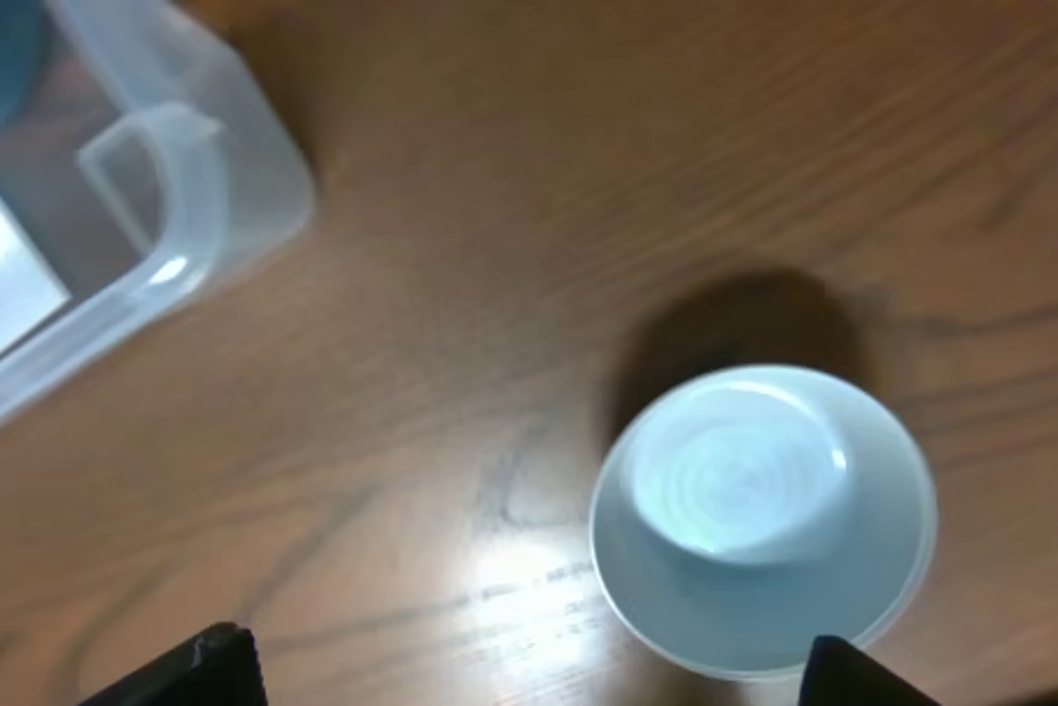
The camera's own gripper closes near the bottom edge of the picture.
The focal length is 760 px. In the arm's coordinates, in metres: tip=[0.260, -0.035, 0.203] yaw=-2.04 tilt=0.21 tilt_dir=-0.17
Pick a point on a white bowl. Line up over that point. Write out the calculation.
White bowl: pixel (763, 513)
Where the gripper would land: (556, 380)
Offset right in the image ~ 0.085 m
Offset up in the image ~ -0.053 m
Image right, in the arm's axes = (cos(yaw), sin(yaw)) = (cos(-2.04), sin(-2.04)) = (-0.452, -0.892)
Image up, in the arm's axes = (-sin(yaw), cos(yaw)) = (0.892, -0.452)
Move = offset right * image right + offset up * image up = 0.085 * (-0.452, -0.892) + (-0.053) * (0.892, -0.452) = (-0.086, -0.052) m
Goal = tip + move = (0.260, -0.035) + (-0.086, -0.052) = (0.174, -0.087) m
Length of the move = sqrt((-0.086)**2 + (-0.052)**2) = 0.100 m
Lined up before moving (within 0.02 m)? 0.100 >= 0.02, so no
